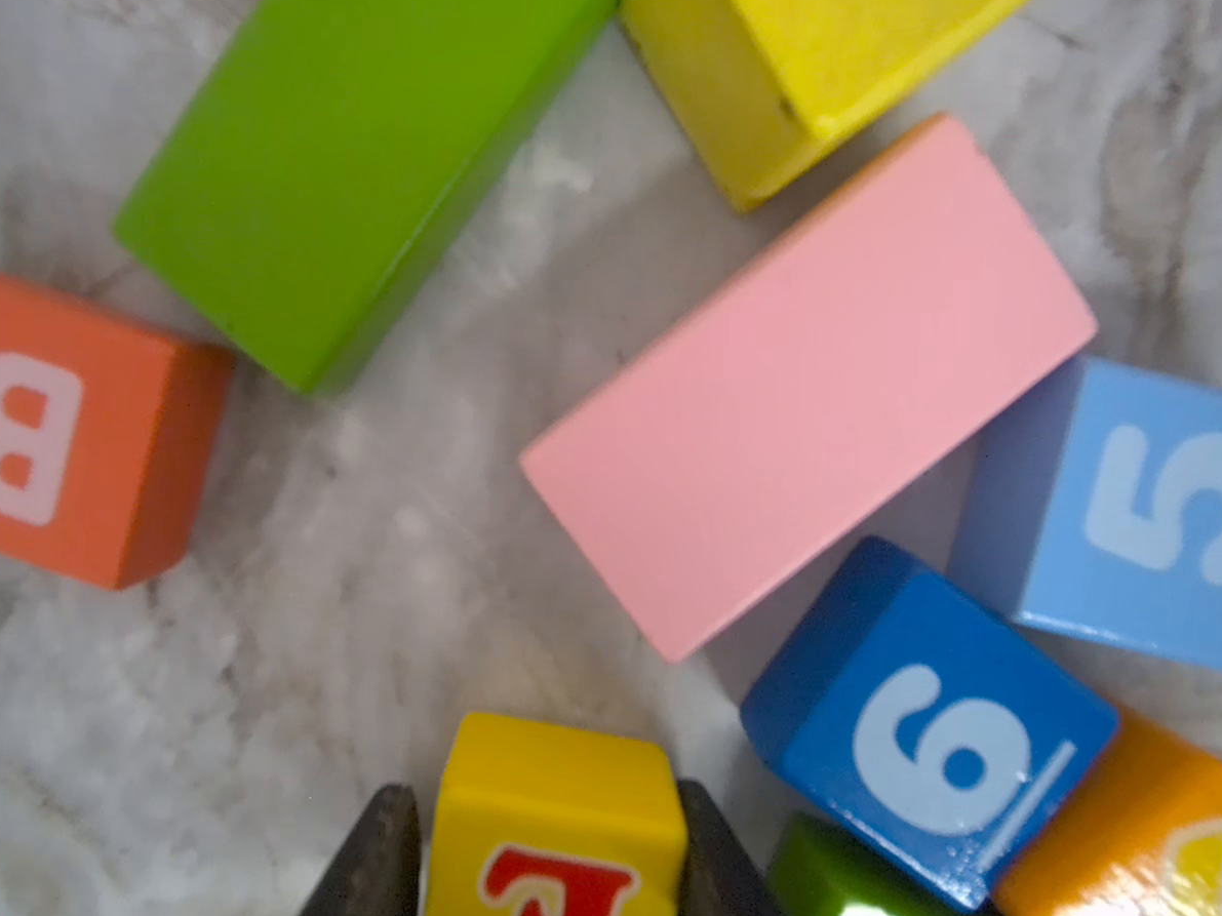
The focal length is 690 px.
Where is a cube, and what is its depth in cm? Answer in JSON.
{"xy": [1144, 516], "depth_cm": 7.4}
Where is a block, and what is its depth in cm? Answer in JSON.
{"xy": [911, 307], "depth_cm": 7.3}
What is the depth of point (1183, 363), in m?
0.09
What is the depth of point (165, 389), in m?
0.08
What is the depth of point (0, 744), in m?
0.10
